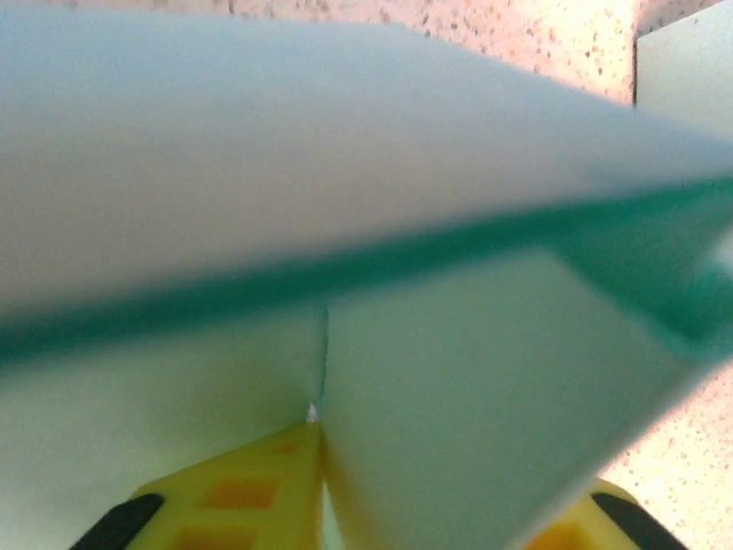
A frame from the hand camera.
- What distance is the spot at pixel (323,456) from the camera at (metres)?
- Along the camera's viewing axis, the spot at pixel (323,456) is 0.083 metres out.
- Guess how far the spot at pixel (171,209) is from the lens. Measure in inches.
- The range from the camera to the spot at pixel (171,209) is 2.6 inches.
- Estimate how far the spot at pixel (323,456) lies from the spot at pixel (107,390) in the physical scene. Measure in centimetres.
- The Euclidean distance from the spot at pixel (107,390) to the spot at pixel (323,456) measures 4.0 centimetres.
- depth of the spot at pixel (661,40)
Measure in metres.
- From the lens, the spot at pixel (661,40) is about 0.160 metres away.
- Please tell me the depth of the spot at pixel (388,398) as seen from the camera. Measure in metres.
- The spot at pixel (388,398) has a depth from the camera of 0.064 metres.
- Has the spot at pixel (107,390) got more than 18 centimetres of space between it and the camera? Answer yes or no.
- no
